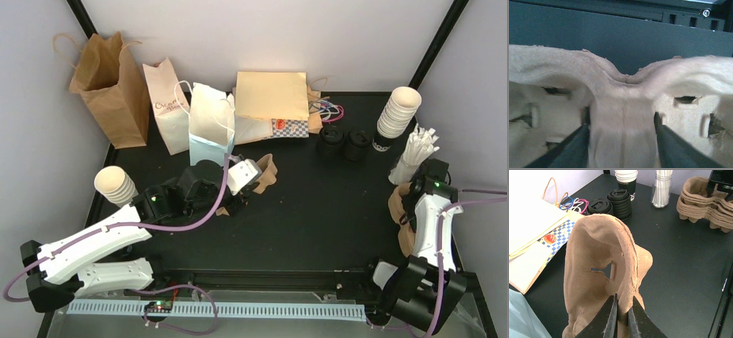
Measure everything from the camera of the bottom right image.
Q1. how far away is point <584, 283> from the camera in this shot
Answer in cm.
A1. about 14.2 cm

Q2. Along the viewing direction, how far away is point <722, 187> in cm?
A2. about 34.5 cm

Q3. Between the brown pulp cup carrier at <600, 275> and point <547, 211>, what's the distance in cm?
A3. about 44.3 cm

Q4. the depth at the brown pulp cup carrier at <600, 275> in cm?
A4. about 15.3 cm

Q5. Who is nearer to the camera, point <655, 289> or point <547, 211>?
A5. point <655, 289>

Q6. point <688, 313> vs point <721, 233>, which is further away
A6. point <721, 233>

